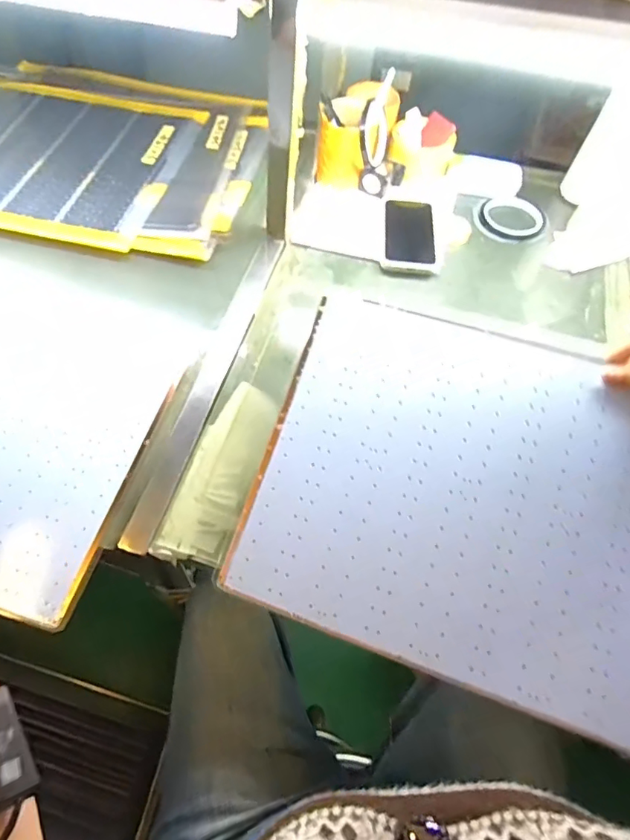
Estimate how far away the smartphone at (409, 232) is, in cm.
72.0
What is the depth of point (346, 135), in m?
0.73
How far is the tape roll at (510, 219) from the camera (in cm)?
74.7
